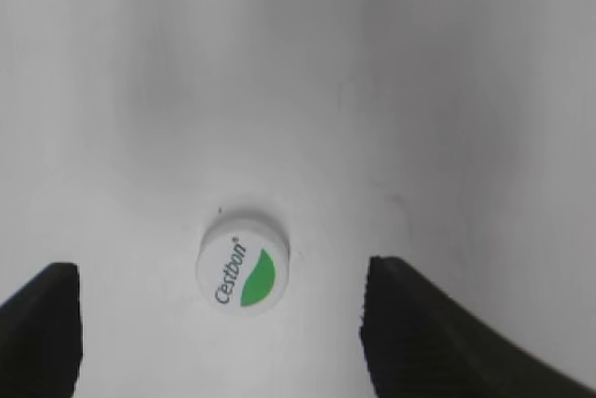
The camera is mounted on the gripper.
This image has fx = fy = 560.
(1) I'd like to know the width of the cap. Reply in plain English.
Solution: Somewhere near 3.0 centimetres.
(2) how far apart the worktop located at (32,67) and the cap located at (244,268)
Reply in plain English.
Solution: My estimate is 9.6 centimetres.
